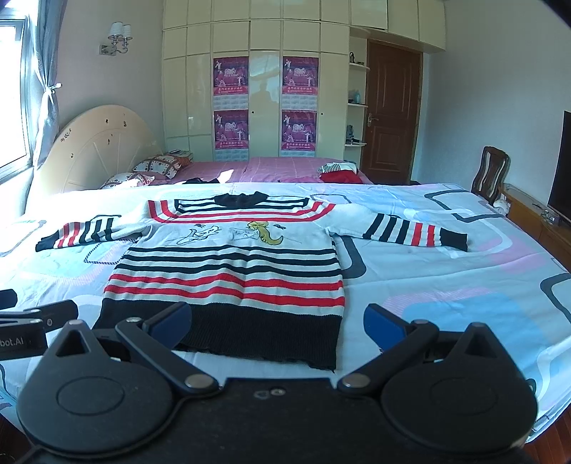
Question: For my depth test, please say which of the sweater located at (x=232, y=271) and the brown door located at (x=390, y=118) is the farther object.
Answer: The brown door.

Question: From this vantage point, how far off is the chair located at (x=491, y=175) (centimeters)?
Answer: 187.7 cm.

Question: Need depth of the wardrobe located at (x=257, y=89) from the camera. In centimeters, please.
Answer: 252.3 cm.

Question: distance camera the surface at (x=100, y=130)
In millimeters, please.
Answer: 1459 mm.

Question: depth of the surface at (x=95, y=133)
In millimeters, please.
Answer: 1418 mm.

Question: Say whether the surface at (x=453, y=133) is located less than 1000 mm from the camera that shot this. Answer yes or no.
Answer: No.

